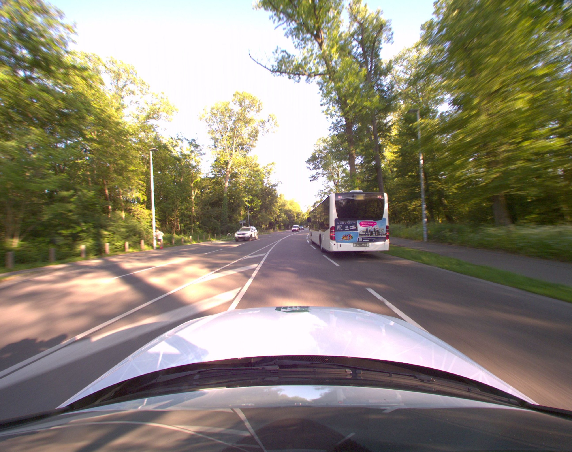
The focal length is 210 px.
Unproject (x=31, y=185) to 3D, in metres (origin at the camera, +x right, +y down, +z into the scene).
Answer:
(-12.33, -1.87, 10.22)

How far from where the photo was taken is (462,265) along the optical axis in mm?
6768

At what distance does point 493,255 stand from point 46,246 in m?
22.5

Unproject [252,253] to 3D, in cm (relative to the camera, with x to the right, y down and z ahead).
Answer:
(-222, 168, 1258)

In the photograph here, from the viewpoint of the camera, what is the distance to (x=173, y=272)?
7744mm

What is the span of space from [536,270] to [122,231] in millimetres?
22459

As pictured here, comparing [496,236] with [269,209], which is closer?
[496,236]

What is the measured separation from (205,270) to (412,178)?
25262mm

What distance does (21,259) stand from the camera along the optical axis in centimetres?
1086

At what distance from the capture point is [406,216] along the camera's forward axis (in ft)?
127

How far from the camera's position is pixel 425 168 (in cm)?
1132

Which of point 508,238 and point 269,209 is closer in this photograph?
point 508,238

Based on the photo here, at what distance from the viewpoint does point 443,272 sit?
256 inches

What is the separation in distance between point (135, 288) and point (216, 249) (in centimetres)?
1020

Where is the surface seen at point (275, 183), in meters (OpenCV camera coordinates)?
(-4.60, -13.35, 70.02)

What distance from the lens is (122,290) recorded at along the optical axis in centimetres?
562

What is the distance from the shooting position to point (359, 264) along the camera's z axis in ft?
27.3

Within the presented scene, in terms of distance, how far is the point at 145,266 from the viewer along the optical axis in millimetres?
9135

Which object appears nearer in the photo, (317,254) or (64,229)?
(317,254)

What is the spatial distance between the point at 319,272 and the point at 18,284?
9.45 metres

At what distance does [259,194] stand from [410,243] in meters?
52.1

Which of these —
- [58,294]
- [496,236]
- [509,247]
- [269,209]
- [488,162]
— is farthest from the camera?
[269,209]

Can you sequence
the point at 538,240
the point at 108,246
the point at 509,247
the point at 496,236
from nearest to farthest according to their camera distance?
the point at 538,240 → the point at 509,247 → the point at 496,236 → the point at 108,246
